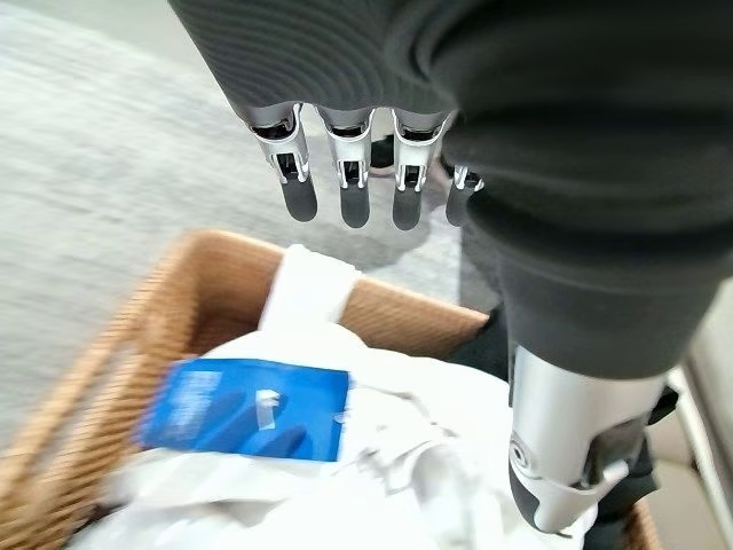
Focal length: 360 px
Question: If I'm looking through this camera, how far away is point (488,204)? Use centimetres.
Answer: 6.6

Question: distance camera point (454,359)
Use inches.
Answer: 12.5

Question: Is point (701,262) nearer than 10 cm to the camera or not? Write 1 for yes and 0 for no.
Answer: 1

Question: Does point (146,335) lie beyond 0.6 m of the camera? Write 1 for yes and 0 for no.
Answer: 0

